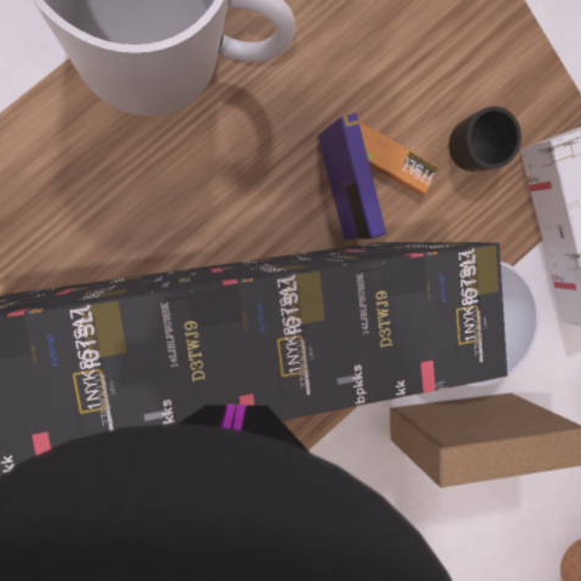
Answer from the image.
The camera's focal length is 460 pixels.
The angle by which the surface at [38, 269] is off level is 0 degrees.
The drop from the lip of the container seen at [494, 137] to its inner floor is 18 mm.
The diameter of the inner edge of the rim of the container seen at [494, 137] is 33 mm.
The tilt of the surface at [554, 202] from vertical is 0 degrees.
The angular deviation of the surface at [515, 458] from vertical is 90 degrees.
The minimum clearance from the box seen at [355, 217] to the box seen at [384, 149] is 4 mm.
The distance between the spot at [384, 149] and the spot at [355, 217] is 57 mm.
